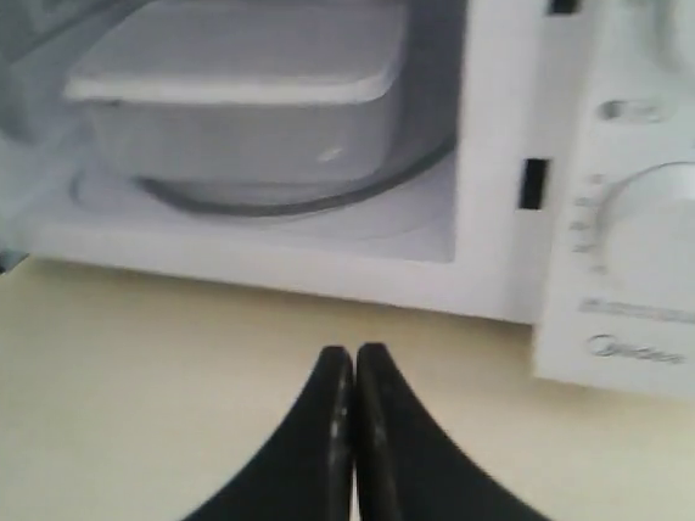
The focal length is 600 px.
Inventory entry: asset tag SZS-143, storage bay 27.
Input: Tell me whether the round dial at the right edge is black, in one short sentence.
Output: No, the dial at the right edge is white.
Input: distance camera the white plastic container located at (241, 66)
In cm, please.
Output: 30.9
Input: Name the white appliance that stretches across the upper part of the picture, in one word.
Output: Microwave
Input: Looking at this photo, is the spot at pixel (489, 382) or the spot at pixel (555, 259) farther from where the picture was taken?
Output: spot at pixel (489, 382)
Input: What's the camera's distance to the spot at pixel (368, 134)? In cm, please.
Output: 33.2
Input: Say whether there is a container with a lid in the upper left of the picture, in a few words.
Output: Yes, there is one.
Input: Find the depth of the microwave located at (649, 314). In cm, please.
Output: 23.1
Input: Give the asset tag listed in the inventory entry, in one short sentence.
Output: The asset tag is SZS-143.
